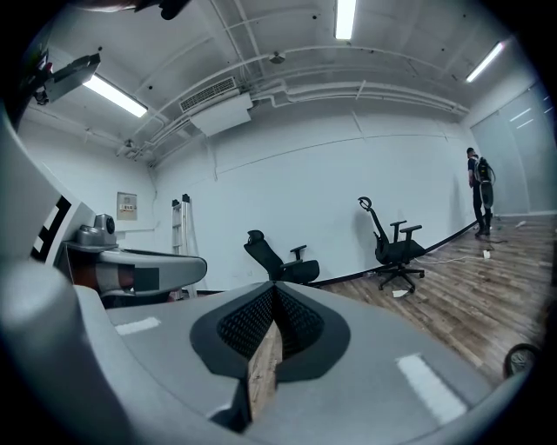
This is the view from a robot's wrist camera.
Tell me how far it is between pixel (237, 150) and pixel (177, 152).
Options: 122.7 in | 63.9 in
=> 63.9 in
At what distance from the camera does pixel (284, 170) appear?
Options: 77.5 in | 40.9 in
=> 77.5 in
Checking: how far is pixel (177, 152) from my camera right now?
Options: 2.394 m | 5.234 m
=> 2.394 m
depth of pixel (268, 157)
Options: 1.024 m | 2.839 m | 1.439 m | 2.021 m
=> 2.021 m
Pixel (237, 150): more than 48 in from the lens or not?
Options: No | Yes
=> Yes
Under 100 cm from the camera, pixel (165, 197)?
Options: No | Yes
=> No
